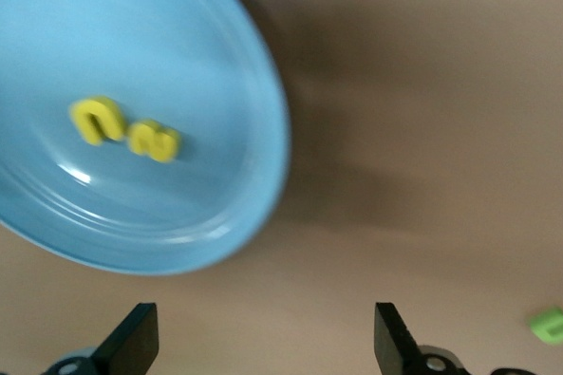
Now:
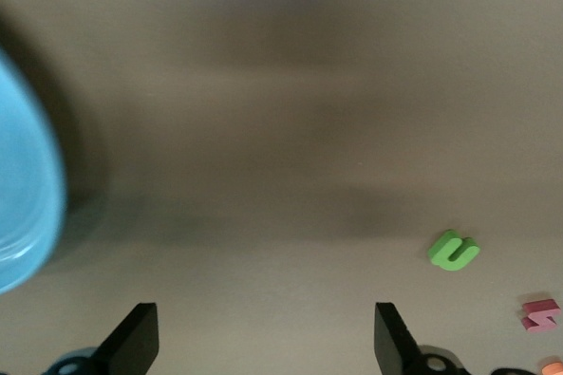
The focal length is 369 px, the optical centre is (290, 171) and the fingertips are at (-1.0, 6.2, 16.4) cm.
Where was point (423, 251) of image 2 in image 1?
[526, 319]
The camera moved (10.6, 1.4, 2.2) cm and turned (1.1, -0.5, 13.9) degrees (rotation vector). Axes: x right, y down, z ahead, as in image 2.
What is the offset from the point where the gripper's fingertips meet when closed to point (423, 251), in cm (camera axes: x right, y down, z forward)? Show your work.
Match in image 1: (526, 319)
Lens distortion: small
Without the rotation = (526, 319) rotated by (-1.1, 0.5, -13.9) degrees = (562, 266)
Disparity in x = 562 − 423 = 139 px
Pixels from centre = 562 − 290 = 272 px
Depth = (focal length × move right − pixels from centre × move ahead) / disparity = (369 × 10.6 − 272 × 2.2) / 139 = (3911.4 − 598.4) / 139 = 3313 / 139 = 23.8 cm
Right of the camera = (x − centre x) × depth / focal length = (423 − 290) × 23.8 / 369 = 8.6 cm
Down from the camera = (y − centre y) × depth / focal length = (251 − 171) × 23.8 / 369 = 5.2 cm
From the fingertips = (right, down, depth) − fingertips = (8.6, 5.2, 23.8) − (-1.0, 6.2, 16.4) = (9.6, -1.0, 7.4) cm
Between the fingers? no
